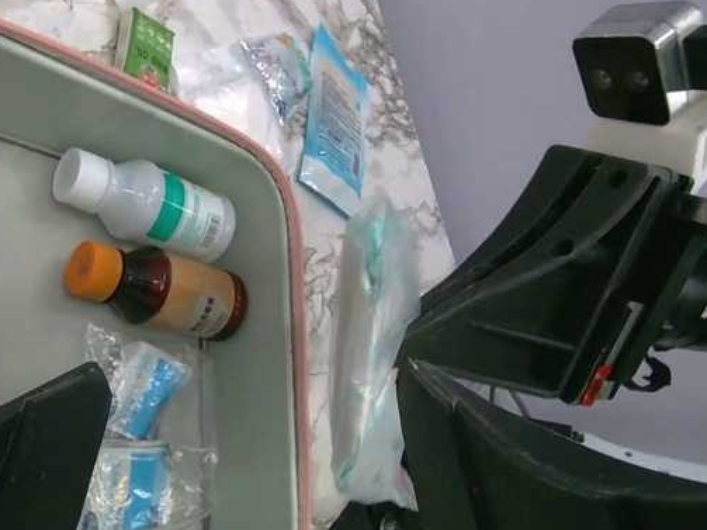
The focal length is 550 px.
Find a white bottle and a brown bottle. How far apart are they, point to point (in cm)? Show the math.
White bottle: at (142, 204), depth ~ 28.9 cm
Brown bottle: at (155, 288), depth ~ 28.9 cm
Gap in the image plane ~ 4.5 cm
Depth gap = 28.9 - 28.9 = 0.0 cm
Straight-line distance = sqrt(gap in the image plane**2 + depth gap**2) = sqrt(4.5**2 + 0.0**2) = 4.5 cm
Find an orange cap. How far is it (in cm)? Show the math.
Location: (96, 262)
Edges: (85, 298), (103, 245)
Size in the image = sqrt((103 - 85)**2 + (298 - 245)**2) = 56 px
Physical size ~ 2.8 cm
Depth = focal length * physical size / size in the image = 550 * 2.8 / 56 = 27.5 cm
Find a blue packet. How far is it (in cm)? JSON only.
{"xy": [333, 163], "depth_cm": 50.6}
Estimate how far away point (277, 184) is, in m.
0.326
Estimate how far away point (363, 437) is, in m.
0.177
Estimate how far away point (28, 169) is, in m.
0.284
